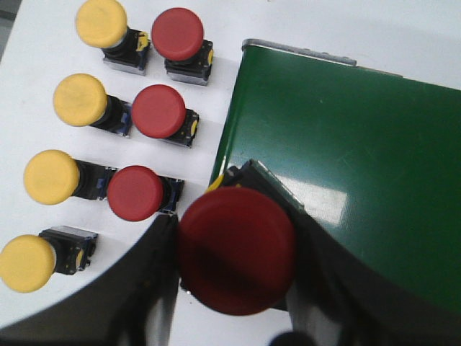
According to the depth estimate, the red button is 4.2 inches from the camera.
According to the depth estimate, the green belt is 9.5 inches from the camera.
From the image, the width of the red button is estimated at 1.4 inches.
